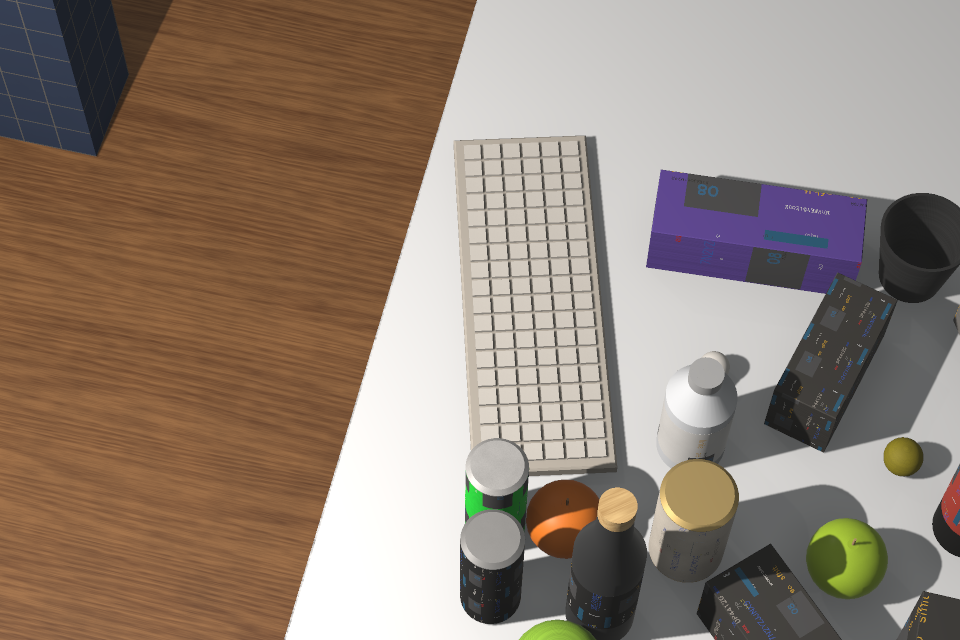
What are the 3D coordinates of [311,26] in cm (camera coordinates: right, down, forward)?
(-23.9, -41.6, 289.0)

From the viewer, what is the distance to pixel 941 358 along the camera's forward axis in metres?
1.90

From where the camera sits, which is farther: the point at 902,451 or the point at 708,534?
the point at 902,451

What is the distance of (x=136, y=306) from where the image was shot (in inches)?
105.05

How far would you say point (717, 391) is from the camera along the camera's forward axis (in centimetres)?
173.4

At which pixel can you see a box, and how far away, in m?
[830,362], 1.813 m

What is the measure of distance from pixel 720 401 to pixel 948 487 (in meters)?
0.21

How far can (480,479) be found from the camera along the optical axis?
5.529 feet

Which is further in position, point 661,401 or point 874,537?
point 661,401

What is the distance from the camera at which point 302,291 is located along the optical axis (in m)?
2.68

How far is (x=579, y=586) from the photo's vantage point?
1.67 meters

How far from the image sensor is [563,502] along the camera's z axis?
175.3cm

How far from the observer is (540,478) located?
183.3 cm

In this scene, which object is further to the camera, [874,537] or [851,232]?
[851,232]

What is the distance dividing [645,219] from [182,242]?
3.063ft

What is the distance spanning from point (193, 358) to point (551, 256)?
83.8cm

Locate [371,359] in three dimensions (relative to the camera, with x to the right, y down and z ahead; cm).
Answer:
(-10.1, 3.7, 189.0)

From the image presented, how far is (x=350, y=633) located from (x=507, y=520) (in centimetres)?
19.5
